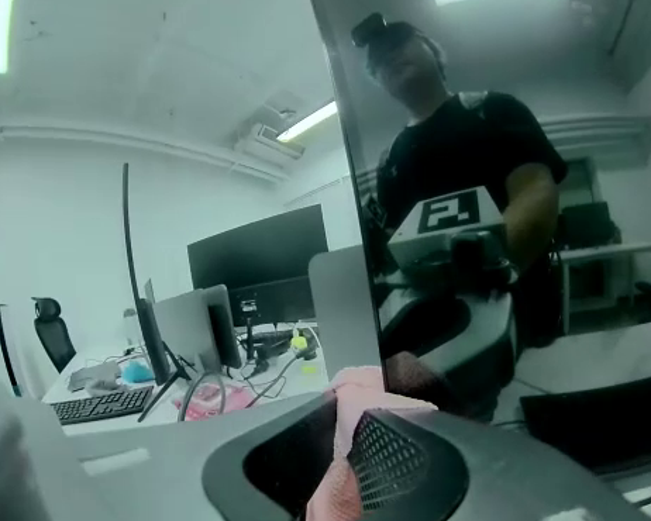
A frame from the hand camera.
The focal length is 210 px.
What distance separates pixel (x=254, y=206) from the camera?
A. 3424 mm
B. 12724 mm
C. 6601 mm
A. 3424 mm
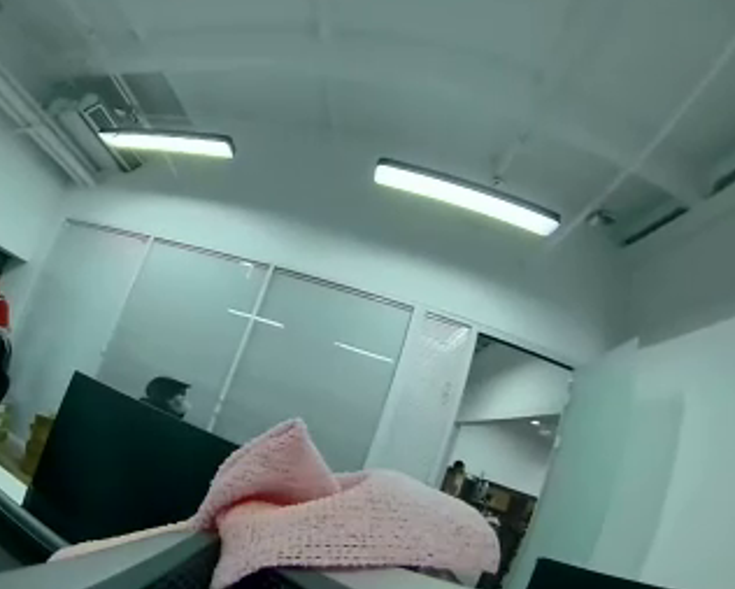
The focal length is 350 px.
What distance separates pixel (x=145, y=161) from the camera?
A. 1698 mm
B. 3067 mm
B. 3067 mm
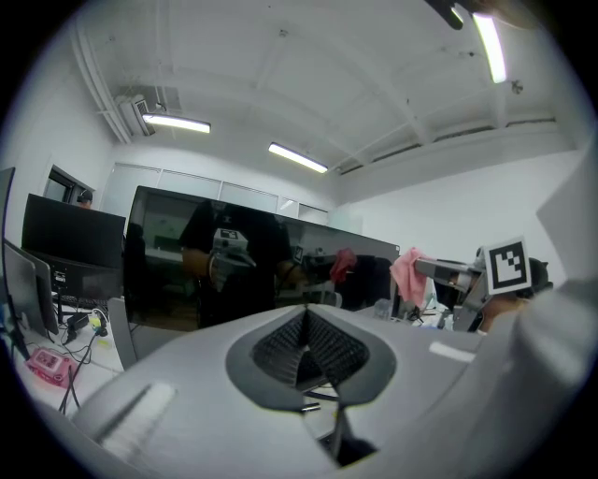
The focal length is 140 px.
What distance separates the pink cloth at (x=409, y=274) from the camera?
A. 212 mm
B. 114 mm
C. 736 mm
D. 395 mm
A. 212 mm
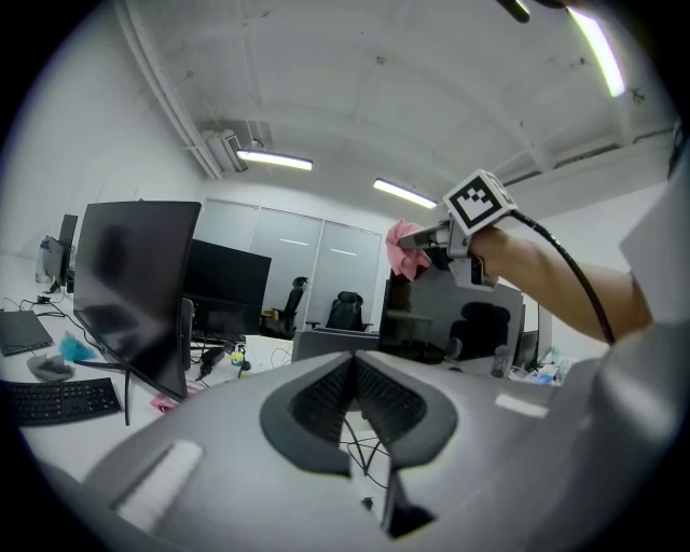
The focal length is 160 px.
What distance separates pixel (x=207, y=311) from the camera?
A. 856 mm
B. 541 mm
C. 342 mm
B. 541 mm
